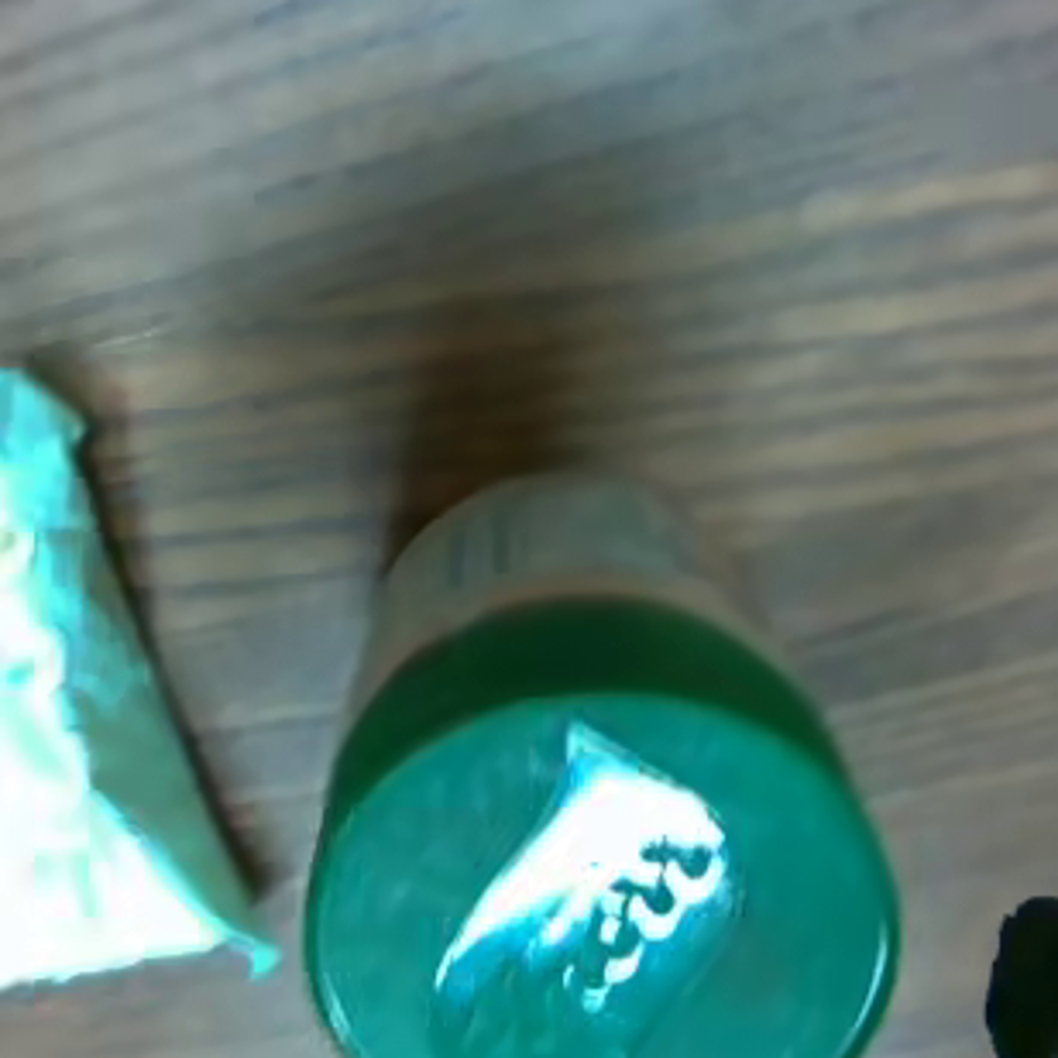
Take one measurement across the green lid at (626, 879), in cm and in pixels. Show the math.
True span ≈ 5.8 cm
Edge pixels: (314, 879), (887, 879)
Span in pixels = 887 - 314 = 573 px
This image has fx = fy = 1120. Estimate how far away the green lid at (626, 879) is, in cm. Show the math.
Depth = focal length * true span / span in pixels = 1120 * 5.8 / 573 = 11.3 cm
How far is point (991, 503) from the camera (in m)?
0.190
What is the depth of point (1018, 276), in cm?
17.7
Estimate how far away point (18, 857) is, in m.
0.195
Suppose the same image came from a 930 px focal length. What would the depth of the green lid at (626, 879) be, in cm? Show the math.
Depth = focal length * true span / span in pixels = 930 * 5.8 / 573 = 9.4 cm
